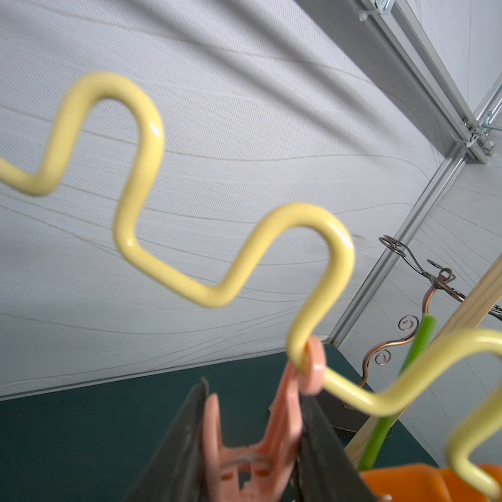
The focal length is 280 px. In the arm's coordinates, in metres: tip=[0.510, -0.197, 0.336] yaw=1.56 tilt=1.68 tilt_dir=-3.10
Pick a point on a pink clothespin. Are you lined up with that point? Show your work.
Pink clothespin: at (266, 459)
Where the gripper would land if lowered vertically: (252, 402)
Offset right in the picture ≈ 0.001 m
Offset up in the picture ≈ -0.021 m
Picture right, in the arm's axes = (cos(yaw), sin(yaw)) = (cos(1.56), sin(1.56)) = (0.011, 1.000)
Picture up, in the arm's axes = (-sin(yaw), cos(yaw)) = (-1.000, 0.011)
Move = offset right × picture right + offset up × picture up = 0.001 × (0.011, 1.000) + (-0.021) × (-1.000, 0.011) = (0.021, 0.001) m
New position = tip + move = (0.510, -0.197) + (0.021, 0.001) = (0.531, -0.196) m
Length of the move = √(0.021² + 0.001²) = 0.021 m
Lined up (within 0.02 m)? 0.021 ≥ 0.02, so no
